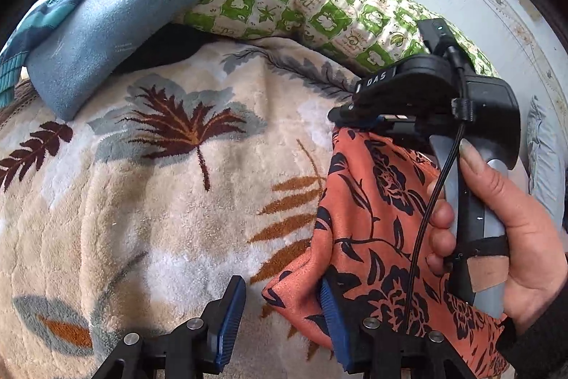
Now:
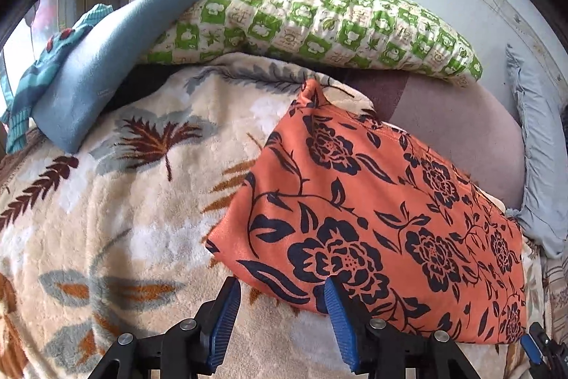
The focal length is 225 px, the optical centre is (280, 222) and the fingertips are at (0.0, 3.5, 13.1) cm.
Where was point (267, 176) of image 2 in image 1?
[343, 216]
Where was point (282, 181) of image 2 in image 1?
[355, 222]
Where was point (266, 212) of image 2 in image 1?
[339, 265]
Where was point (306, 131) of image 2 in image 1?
[370, 158]
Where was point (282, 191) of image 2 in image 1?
[355, 236]
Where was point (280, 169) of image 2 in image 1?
[352, 205]
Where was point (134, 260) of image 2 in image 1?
[156, 301]
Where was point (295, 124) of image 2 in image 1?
[360, 148]
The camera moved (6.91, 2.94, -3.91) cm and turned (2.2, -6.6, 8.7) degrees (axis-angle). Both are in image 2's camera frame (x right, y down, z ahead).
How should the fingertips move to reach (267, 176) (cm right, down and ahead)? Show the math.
Same point in image 1: (343, 216)
Lens distortion: small
Without the rotation = (343, 216) rotated by (-2.2, 6.6, -8.7) degrees = (371, 213)
Parallax in x = 371 − 267 = 104 px
Pixels from centre = 371 − 280 = 91 px
Depth = (focal length × move right − pixels from centre × move ahead) / parallax = (225 × 6.91 − 91 × (-3.91)) / 104 = (1554.75 − (-355.81)) / 104 = 1910.56 / 104 = 18.4 cm
Right of the camera = (x − centre x) × depth / focal length = (267 − 280) × 18.4 / 225 = -1.1 cm
Down from the camera = (y − centre y) × depth / focal length = (176 − 222) × 18.4 / 225 = -3.8 cm
Offset = (right, down, depth) − fingertips = (-1.1, -3.8, 18.4) − (0.0, 3.5, 13.1) = (-1.1, -7.3, 5.3) cm
If I closed now, would that point be between the fingertips? no
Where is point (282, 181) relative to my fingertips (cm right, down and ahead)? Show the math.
Same point in image 1: (355, 222)
Lens distortion: small
Without the rotation = (355, 222) rotated by (-2.2, 6.6, -8.7) degrees = (385, 217)
Parallax in x = 385 − 282 = 103 px
Pixels from centre = 385 − 280 = 105 px
Depth = (focal length × move right − pixels from centre × move ahead) / parallax = (225 × 6.91 − 105 × (-3.91)) / 103 = (1554.75 − (-410.55)) / 103 = 1965.3 / 103 = 19.1 cm
Right of the camera = (x − centre x) × depth / focal length = (282 − 280) × 19.1 / 225 = 0.2 cm
Down from the camera = (y − centre y) × depth / focal length = (181 − 222) × 19.1 / 225 = -3.5 cm
Offset = (right, down, depth) − fingertips = (0.2, -3.5, 19.1) − (0.0, 3.5, 13.1) = (0.2, -7.0, 6.0) cm
If I closed now, would that point be between the fingertips? no
